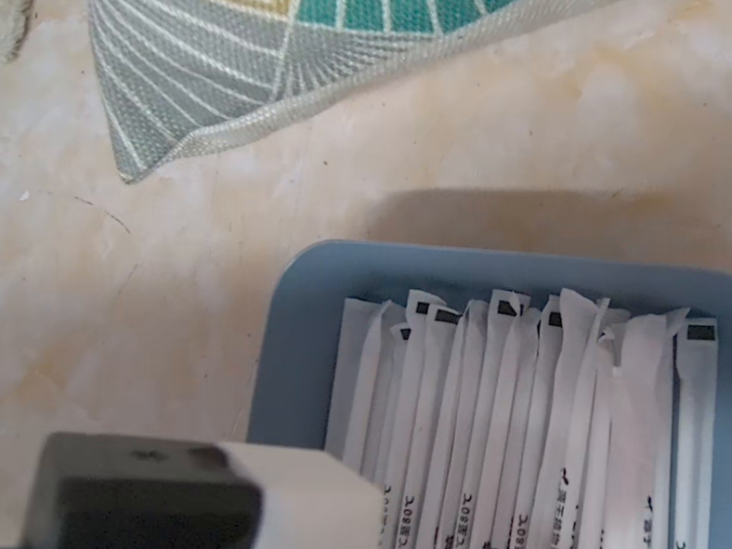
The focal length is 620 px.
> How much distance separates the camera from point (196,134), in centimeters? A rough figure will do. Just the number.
24
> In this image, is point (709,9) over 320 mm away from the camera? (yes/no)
no
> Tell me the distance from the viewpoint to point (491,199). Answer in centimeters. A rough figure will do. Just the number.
26
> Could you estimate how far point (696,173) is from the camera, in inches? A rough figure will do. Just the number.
8
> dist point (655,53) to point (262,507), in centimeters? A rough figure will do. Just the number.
22
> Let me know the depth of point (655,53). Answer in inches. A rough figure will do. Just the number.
9
